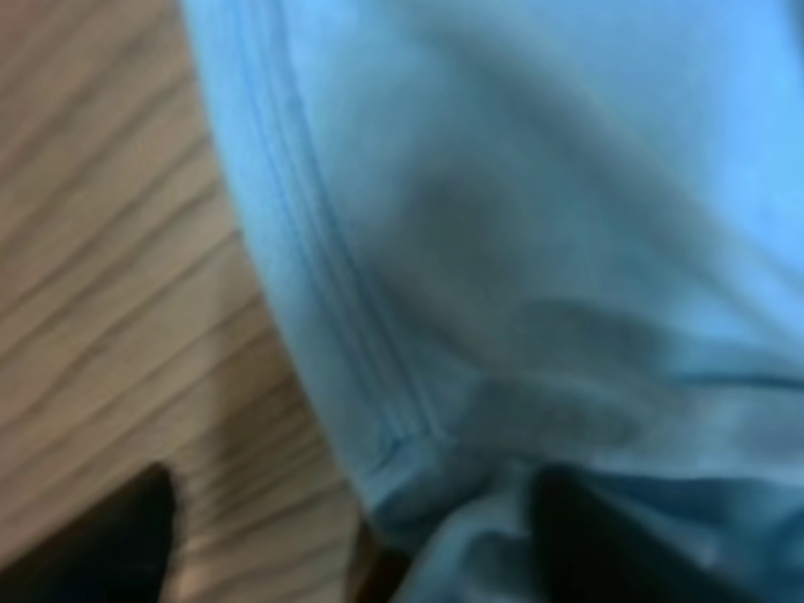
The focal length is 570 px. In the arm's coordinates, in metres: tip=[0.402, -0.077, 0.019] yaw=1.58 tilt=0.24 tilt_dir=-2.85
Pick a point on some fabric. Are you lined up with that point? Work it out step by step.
Fabric: at (575, 163)
Going straight down, the gripper lands at: (360, 432)
Error right in the image: about 0.039 m
Error up in the image: about 0.055 m
Image right, in the arm's axes = (cos(yaw), sin(yaw)) = (cos(1.58), sin(1.58)) = (-0.009, 1.000)
Image up, in the arm's axes = (-sin(yaw), cos(yaw)) = (-1.000, -0.009)
Move = error right * image right + error up * image up = 0.039 * (-0.009, 1.000) + 0.055 * (-1.000, -0.009) = (-0.055, 0.039) m
New position = tip + move = (0.402, -0.077) + (-0.055, 0.039) = (0.347, -0.038) m
Length of the move = sqrt((-0.055)^2 + 0.039^2) = 0.067 m
Lined up (within 0.02 m)? 0.067 >= 0.02, so no
